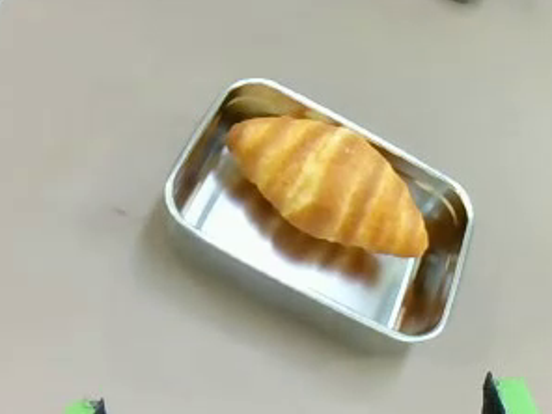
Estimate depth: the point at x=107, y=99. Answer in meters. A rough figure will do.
0.46
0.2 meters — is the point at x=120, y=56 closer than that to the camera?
No.
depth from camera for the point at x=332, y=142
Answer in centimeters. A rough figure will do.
43
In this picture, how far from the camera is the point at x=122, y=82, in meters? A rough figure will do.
0.47
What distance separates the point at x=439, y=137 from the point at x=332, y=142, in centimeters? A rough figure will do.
15
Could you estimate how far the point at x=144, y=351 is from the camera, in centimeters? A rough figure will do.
38
